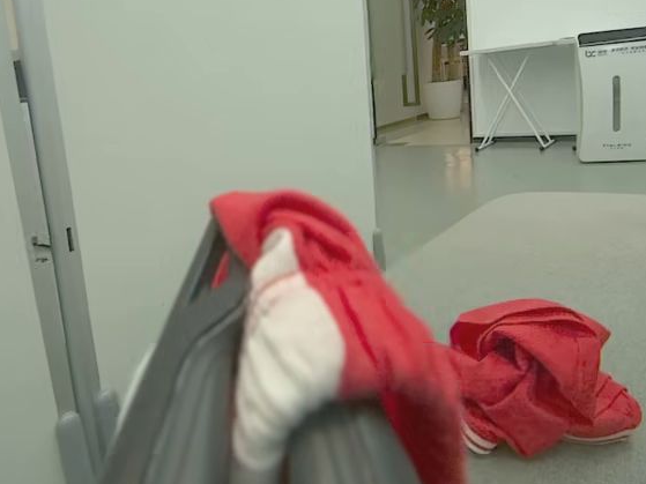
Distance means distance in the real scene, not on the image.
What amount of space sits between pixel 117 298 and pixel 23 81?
35.1 centimetres

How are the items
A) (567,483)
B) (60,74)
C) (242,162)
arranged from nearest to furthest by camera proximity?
(567,483)
(60,74)
(242,162)

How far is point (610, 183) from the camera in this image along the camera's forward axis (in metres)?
2.898

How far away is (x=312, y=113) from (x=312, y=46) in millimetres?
148

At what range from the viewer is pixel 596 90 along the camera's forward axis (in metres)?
3.115

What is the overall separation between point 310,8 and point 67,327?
0.842 m

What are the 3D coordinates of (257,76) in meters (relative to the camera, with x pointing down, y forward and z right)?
(-0.324, 1.087, -0.126)

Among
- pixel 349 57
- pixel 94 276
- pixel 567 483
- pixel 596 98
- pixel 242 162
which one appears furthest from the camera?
pixel 596 98

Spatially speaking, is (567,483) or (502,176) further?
(502,176)

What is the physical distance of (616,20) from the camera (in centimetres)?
328.1

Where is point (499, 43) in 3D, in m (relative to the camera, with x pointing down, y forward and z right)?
(-1.245, 3.631, 1.101)

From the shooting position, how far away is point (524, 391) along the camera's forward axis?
472 millimetres

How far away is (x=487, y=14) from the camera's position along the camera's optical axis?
360.8 cm

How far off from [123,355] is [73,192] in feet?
0.901

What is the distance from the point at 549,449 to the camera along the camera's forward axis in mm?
496

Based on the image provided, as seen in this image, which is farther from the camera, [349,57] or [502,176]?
[502,176]

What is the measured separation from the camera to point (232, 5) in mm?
1007

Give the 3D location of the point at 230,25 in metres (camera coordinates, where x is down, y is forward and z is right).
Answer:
(-0.399, 1.007, -0.167)

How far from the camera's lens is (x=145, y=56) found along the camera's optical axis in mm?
849

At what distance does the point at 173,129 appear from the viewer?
3.013 ft

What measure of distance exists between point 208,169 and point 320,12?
0.506 meters

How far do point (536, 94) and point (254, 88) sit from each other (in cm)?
304.6

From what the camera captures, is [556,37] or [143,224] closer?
[143,224]
